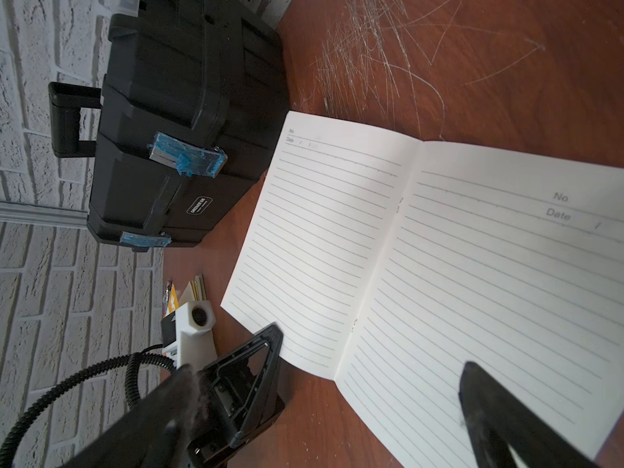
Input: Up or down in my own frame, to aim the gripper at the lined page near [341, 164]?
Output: It's up in the gripper's frame.
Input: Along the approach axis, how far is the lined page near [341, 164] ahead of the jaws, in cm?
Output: Roughly 16 centimetres.
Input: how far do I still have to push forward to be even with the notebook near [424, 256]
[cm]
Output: 9 centimetres or so.
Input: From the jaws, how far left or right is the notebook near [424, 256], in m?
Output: Estimate: 0.06 metres to the right.
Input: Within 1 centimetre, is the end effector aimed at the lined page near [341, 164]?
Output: no
